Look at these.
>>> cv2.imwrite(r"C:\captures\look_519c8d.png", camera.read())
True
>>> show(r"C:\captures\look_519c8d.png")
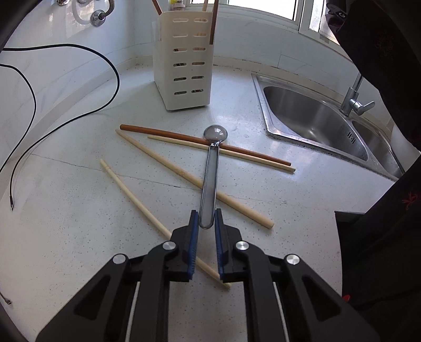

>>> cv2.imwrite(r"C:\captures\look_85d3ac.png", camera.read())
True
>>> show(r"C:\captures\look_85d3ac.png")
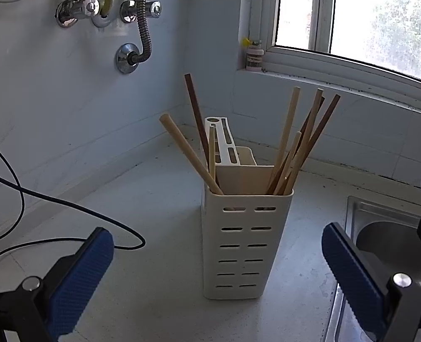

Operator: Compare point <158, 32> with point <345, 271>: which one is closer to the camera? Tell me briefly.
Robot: Point <345, 271>, it seems.
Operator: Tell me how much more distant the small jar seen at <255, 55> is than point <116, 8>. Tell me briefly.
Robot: That's about 19.0 centimetres.
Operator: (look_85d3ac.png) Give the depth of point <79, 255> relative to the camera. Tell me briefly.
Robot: About 8.7 centimetres.
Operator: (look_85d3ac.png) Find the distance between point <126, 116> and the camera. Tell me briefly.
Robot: 53.0 centimetres.
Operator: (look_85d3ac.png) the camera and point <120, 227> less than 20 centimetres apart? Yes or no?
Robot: No
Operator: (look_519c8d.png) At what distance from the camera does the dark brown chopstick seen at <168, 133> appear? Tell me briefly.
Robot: Estimated at 20.6 centimetres.
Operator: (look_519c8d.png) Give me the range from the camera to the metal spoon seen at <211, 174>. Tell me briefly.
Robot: About 16.6 centimetres from the camera.
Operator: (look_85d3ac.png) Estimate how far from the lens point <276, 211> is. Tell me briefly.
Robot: That's 22.6 centimetres.
